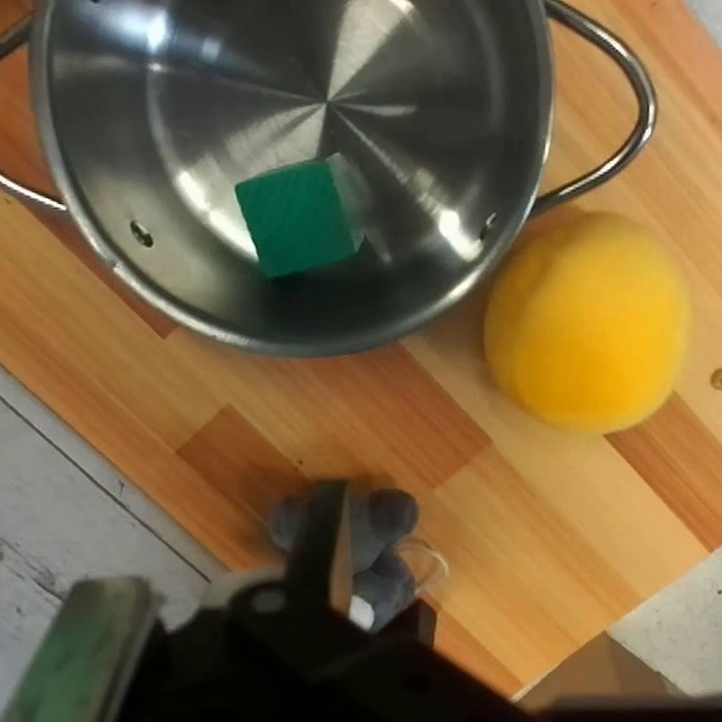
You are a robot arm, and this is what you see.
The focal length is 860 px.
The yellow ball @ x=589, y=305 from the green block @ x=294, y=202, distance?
9.7 centimetres
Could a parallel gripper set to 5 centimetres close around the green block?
yep
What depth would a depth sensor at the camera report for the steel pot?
26.1 centimetres
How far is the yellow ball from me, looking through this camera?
27.4 centimetres
